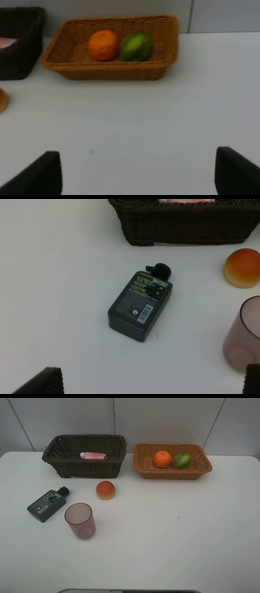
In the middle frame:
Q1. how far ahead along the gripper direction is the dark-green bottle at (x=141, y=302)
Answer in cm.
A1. About 27.7 centimeters along the axis.

